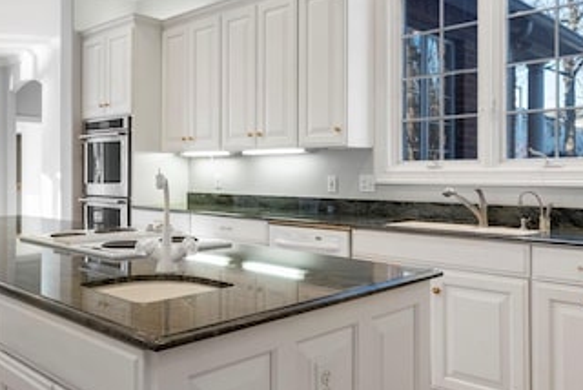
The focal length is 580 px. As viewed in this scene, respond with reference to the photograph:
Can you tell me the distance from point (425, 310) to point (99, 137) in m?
3.72

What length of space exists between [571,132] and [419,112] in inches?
33.7

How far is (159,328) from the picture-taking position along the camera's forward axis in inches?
41.1

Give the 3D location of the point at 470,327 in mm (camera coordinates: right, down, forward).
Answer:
(805, 604, 2830)

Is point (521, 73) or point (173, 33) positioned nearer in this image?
point (521, 73)

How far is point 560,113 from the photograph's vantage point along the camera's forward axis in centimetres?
320

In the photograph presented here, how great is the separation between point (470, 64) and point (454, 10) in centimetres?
35

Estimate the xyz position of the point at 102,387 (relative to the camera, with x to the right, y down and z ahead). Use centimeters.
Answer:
(-37, 38, 112)

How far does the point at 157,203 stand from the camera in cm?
486

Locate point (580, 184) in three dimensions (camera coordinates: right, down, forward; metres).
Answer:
(1.37, -0.05, 3.02)

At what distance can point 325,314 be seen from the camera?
1.37 m

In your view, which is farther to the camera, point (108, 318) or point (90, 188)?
point (90, 188)

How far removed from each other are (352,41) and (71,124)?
2.67 m

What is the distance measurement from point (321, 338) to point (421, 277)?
1.37 ft

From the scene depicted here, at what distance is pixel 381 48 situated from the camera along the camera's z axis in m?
3.74

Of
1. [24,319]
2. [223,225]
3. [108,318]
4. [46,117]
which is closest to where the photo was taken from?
[108,318]

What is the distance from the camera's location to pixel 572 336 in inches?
101

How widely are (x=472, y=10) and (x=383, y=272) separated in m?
2.35

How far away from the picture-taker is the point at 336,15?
3.60 metres

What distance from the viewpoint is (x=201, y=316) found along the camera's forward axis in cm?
114

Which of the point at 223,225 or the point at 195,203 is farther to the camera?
the point at 195,203

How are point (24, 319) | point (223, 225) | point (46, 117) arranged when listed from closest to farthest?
point (24, 319) → point (223, 225) → point (46, 117)

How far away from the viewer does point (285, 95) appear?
12.7 feet
